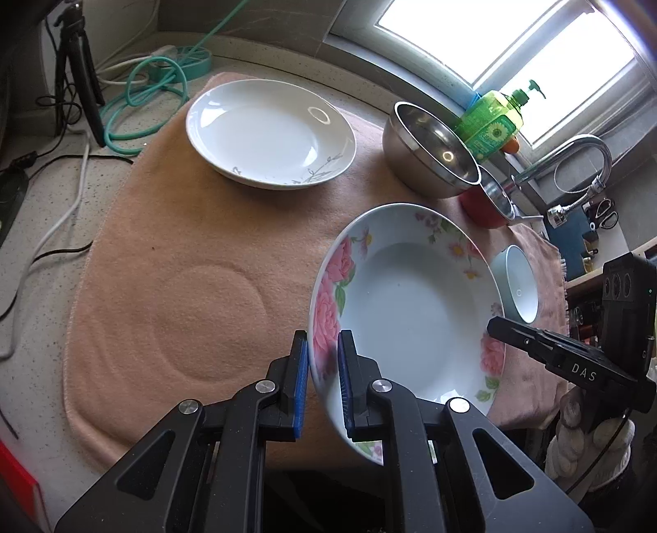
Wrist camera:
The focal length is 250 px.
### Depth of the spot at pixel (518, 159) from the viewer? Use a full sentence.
By my estimate, the spot at pixel (518, 159) is 0.553 metres from the camera.

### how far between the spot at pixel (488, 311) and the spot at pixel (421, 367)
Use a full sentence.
From the spot at pixel (488, 311) to the spot at pixel (421, 367) it is 0.081 metres.

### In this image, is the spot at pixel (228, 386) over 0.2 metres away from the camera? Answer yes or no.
no

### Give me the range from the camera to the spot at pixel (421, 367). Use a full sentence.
Along the camera's viewing axis, the spot at pixel (421, 367) is 0.165 metres out.

